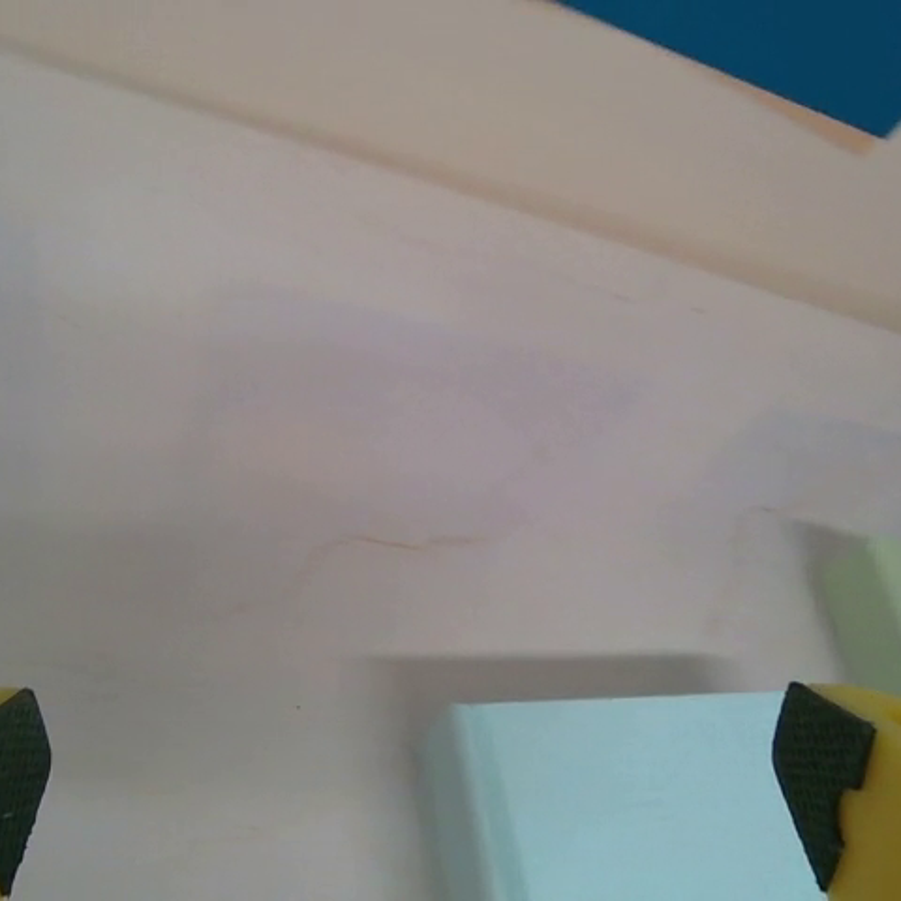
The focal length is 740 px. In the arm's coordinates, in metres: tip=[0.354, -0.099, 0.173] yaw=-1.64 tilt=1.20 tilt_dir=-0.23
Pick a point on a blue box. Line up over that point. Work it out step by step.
Blue box: at (642, 798)
Where the gripper would land: below the picture
Error right in the picture ≈ 0.126 m
Error up in the picture ≈ 0.035 m
Picture right, in the arm's axes = (cos(yaw), sin(yaw)) = (cos(-1.64), sin(-1.64)) = (-0.069, -0.998)
Picture up, in the arm's axes = (-sin(yaw), cos(yaw)) = (0.998, -0.069)
Move = error right · picture right + error up · picture up = 0.126 · (-0.069, -0.998) + 0.035 · (0.998, -0.069) = (0.026, -0.128) m
Goal = tip + move = (0.354, -0.099) + (0.026, -0.128) = (0.380, -0.227) m
Length of the move = √(0.026² + (-0.128)²) = 0.131 m
Lined up to begin with (within 0.02 m)? 0.131 ≥ 0.02, so no
